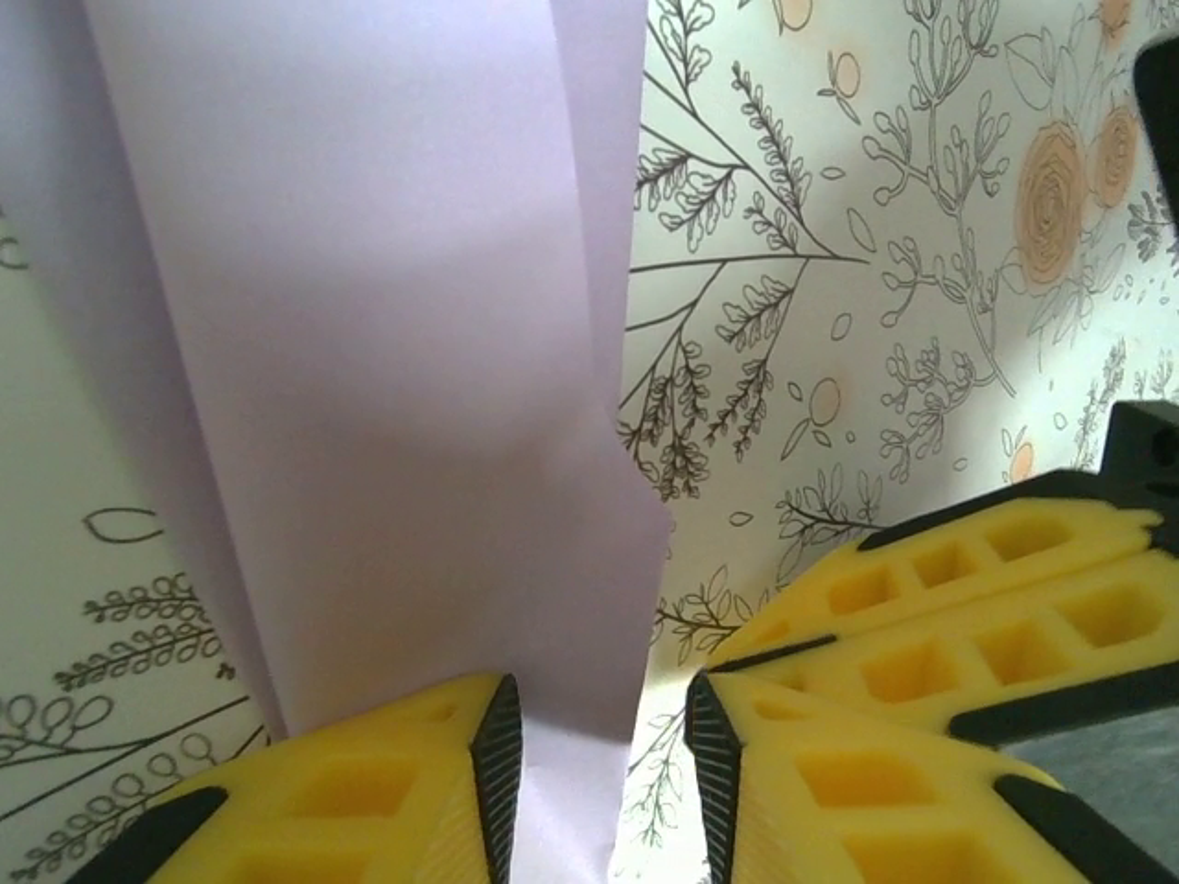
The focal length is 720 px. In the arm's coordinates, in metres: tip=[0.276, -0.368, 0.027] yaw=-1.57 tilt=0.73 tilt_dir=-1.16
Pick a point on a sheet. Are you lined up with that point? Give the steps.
Sheet: at (369, 369)
Where the gripper would land, going straight down: (578, 685)
Gap right in the picture ~ -0.027 m
Gap up in the picture ~ 0.045 m
Picture right, in the arm's axes = (cos(yaw), sin(yaw)) = (cos(-1.57), sin(-1.57)) = (0.001, -1.000)
Picture up, in the arm's axes = (-sin(yaw), cos(yaw)) = (1.000, 0.001)
Move = gap right * picture right + gap up * picture up = -0.027 * (0.001, -1.000) + 0.045 * (1.000, 0.001) = (0.045, 0.027) m
New position = tip + move = (0.276, -0.368) + (0.045, 0.027) = (0.321, -0.341) m
Length of the move = sqrt(0.045**2 + 0.027**2) = 0.052 m
Lined up (within 0.02 m)? 0.052 >= 0.02, so no
